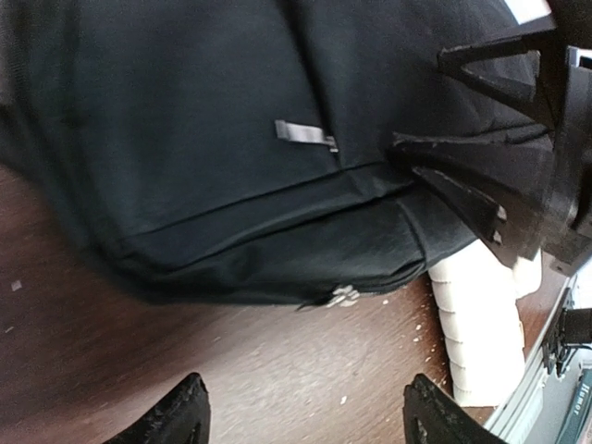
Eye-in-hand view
Of pixel column 169, row 120 and pixel column 394, row 204, the more distant from the viewpoint is pixel column 394, row 204.
From pixel column 320, row 211 to pixel column 453, row 187 it is 6.1 centimetres.
The real-world distance between pixel column 434, row 147 and pixel column 96, row 69 is approximately 13.2 centimetres.
Subtracting the depth of pixel column 96, row 69 from that of pixel column 321, row 49 gives 4.0 centimetres.
From the lens, pixel column 453, row 187 is about 12.6 centimetres away.
Seen from the camera, pixel column 434, row 147 lies at a depth of 11.5 centimetres.
From where the picture was taken, pixel column 320, row 211 is about 11.9 centimetres away.
